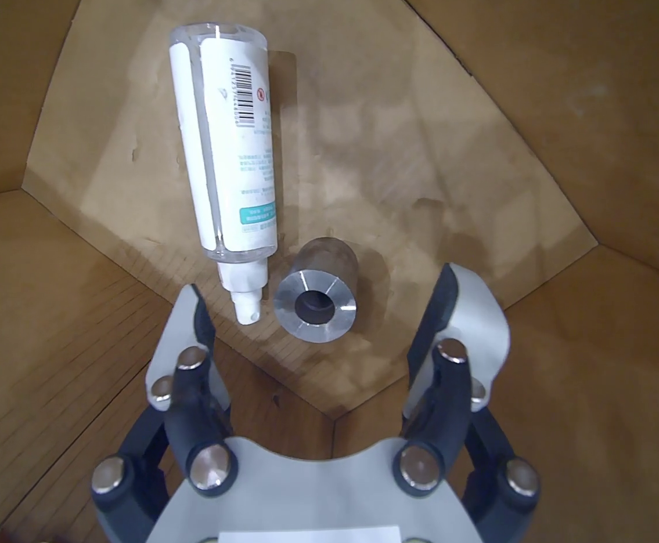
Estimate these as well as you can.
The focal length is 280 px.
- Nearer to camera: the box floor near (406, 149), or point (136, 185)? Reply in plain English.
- Pretty sure it's the box floor near (406, 149).
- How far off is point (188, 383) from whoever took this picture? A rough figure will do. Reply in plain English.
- I'd estimate 7 centimeters.
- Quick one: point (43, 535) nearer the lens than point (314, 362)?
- yes
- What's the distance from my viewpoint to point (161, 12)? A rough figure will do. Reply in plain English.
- 12 centimeters or so.
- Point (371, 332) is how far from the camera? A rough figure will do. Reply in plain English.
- Close to 19 centimeters.
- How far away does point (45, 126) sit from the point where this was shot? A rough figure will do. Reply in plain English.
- The camera is 15 centimeters from point (45, 126).
